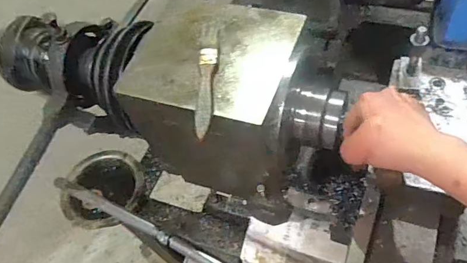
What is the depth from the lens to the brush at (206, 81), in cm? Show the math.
Opposite edges: (211, 23), (203, 139)
Physical size across the line of sight ≈ 12.3 cm
Size in the image = √((211 - 203)² + (139 - 23)²) = 116 px
Focal length ≈ 410 px
Distance = focal length × physical size / size in the image = 410 × 12.3 / 116 = 43.5 cm
